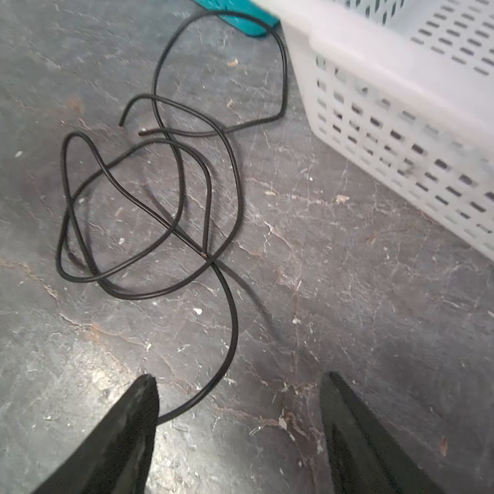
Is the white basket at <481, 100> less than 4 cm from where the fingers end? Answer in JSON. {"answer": false}
